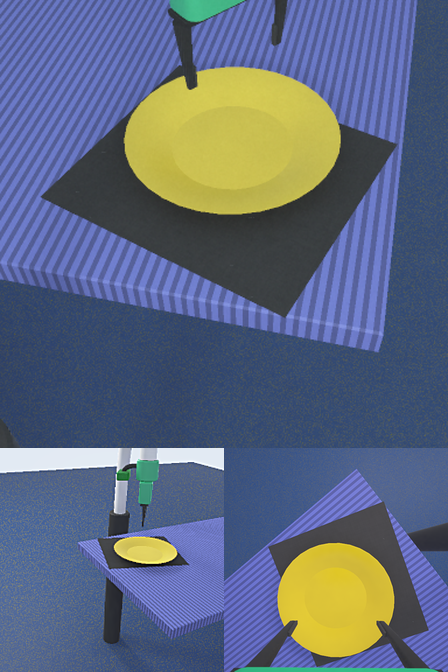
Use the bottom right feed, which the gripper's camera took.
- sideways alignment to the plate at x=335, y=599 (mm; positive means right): -2
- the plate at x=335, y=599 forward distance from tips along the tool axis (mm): 108
